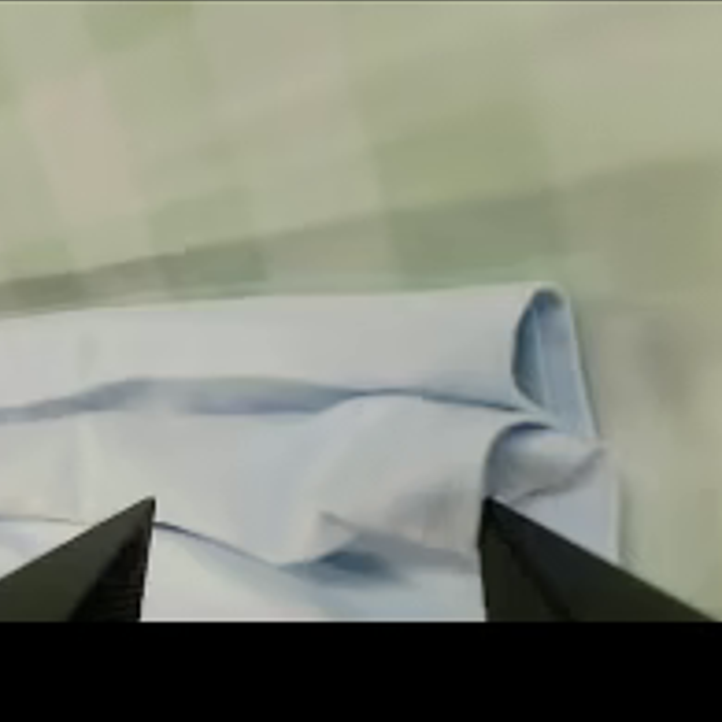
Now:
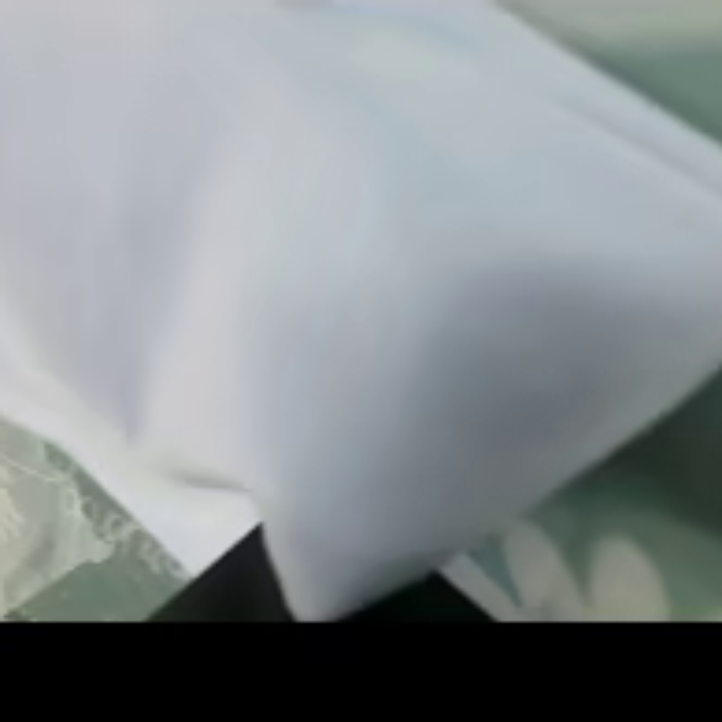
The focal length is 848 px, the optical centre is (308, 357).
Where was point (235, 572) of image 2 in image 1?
on the gripper
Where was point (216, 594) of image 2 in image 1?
on the gripper
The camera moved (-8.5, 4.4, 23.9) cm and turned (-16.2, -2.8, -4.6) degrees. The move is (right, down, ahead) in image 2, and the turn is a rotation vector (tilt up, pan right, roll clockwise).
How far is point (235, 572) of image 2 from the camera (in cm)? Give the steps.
Same point in image 1: it moves with the camera, so can't triangulate
Depth by eye: about 14.9 cm
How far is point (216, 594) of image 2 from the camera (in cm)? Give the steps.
Same point in image 1: it moves with the camera, so can't triangulate
Depth by eye: about 14.0 cm
